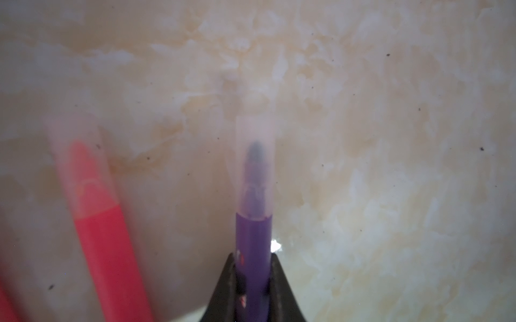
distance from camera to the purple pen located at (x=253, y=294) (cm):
7
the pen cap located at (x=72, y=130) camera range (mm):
74
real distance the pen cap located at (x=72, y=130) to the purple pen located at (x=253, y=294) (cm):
10
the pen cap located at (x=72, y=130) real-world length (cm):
4
